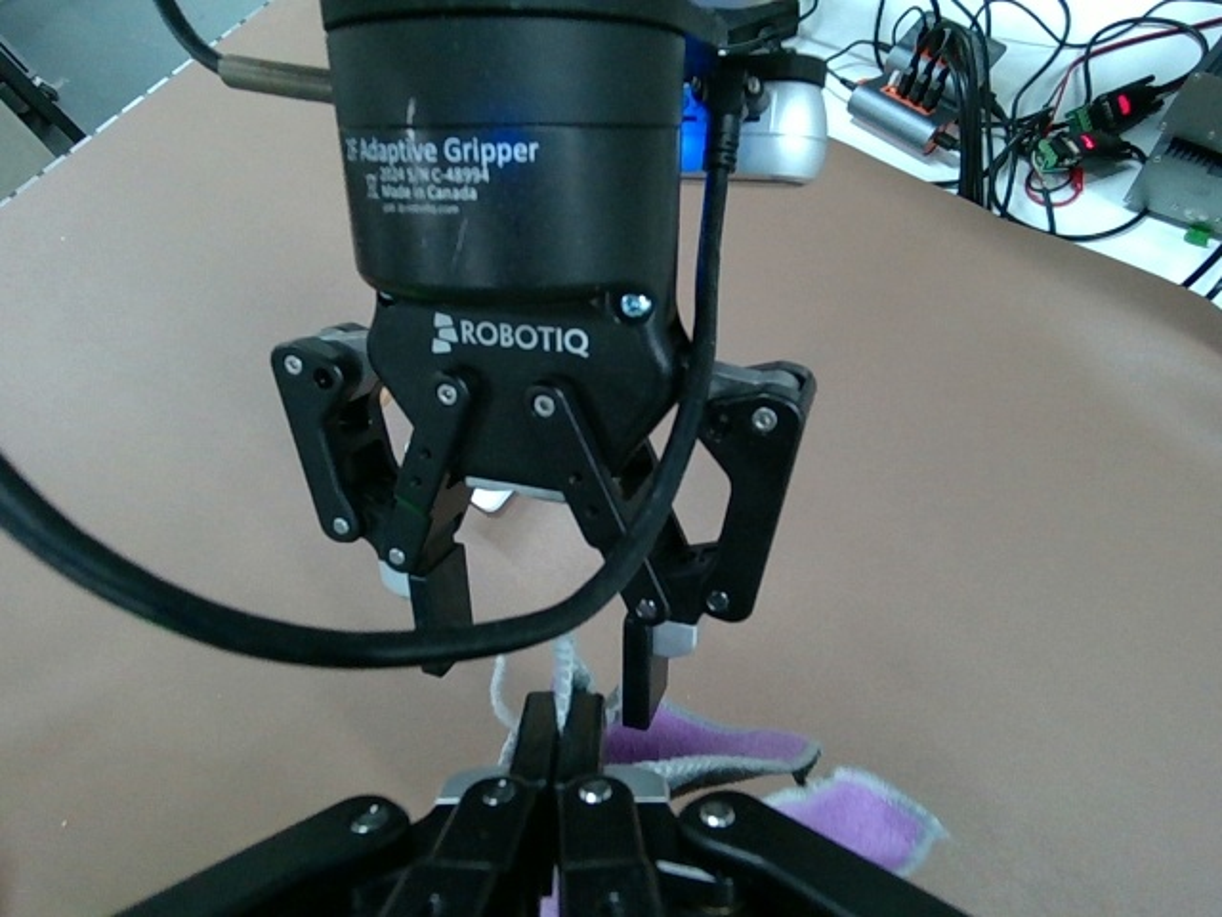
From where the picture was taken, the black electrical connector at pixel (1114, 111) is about 676mm away.
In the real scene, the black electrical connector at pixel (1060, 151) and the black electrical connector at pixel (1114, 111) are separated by 73mm, point to point.
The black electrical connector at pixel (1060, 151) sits 662mm from the camera.
